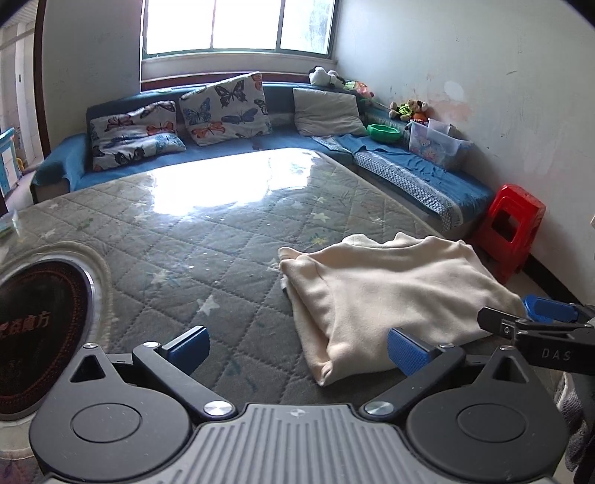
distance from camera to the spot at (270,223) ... 373 mm
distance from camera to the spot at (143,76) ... 1755 mm
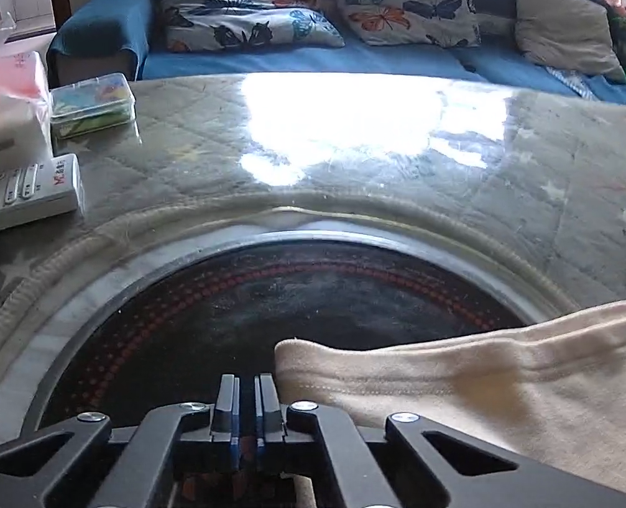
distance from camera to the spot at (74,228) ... 227 mm
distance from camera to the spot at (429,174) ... 293 mm
